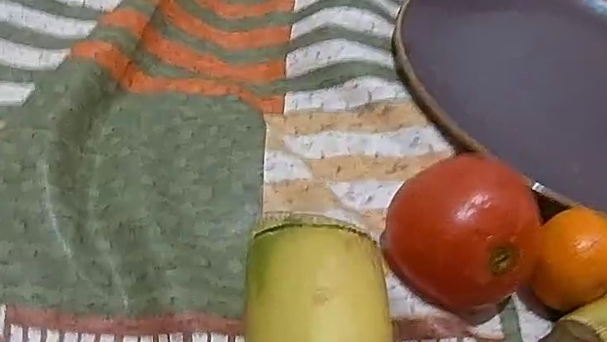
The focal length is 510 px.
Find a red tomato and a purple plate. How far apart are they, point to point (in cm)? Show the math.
Red tomato: pixel (460, 238), depth ≈ 13.1 cm
Purple plate: pixel (571, 107), depth ≈ 21.5 cm
Gap in the image plane ≈ 10.2 cm
Depth gap = 21.5 - 13.1 = 8.4 cm
Total distance = √(gap in the image plane² + depth gap²) = √(10.2² + 8.4²) = 13.2 cm
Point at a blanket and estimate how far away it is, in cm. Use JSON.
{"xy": [109, 198], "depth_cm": 15.9}
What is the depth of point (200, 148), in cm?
17.7
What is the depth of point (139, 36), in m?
0.199
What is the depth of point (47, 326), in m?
0.138
